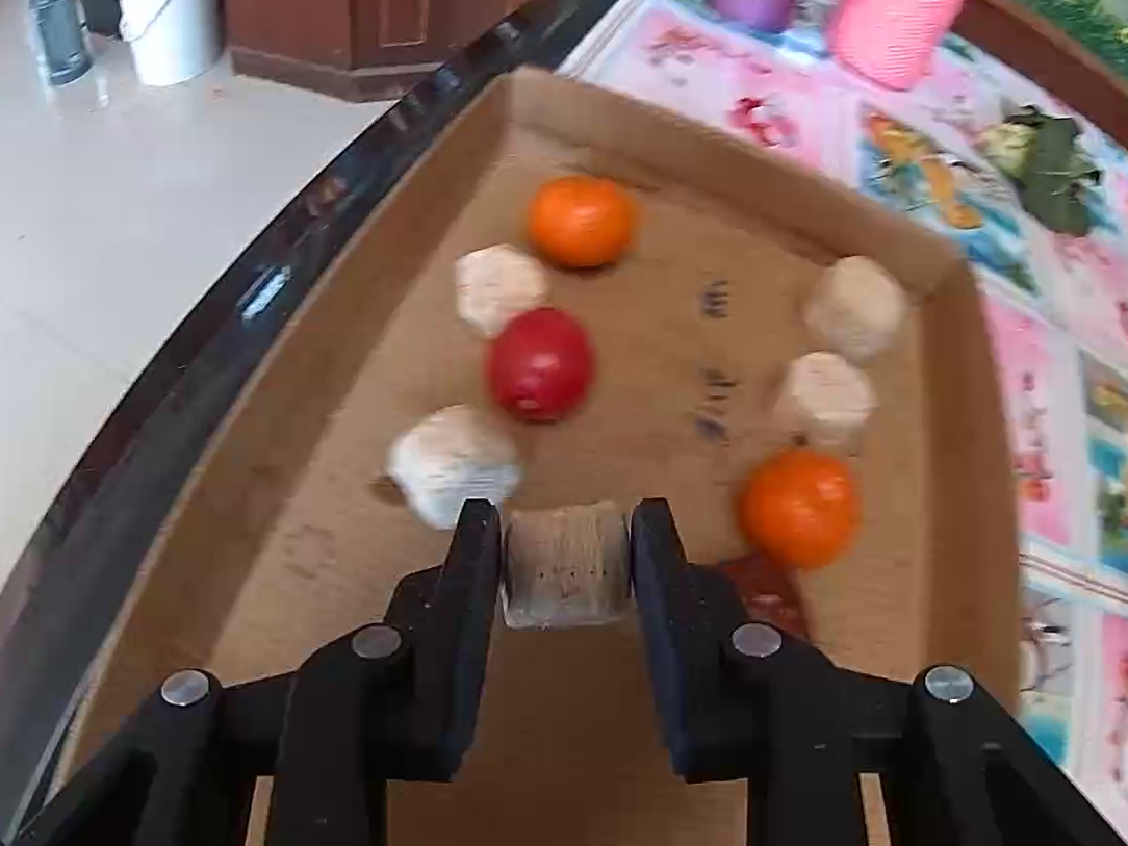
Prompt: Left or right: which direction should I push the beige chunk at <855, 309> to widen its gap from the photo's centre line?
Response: right

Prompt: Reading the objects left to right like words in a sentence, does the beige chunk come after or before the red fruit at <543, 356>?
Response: after

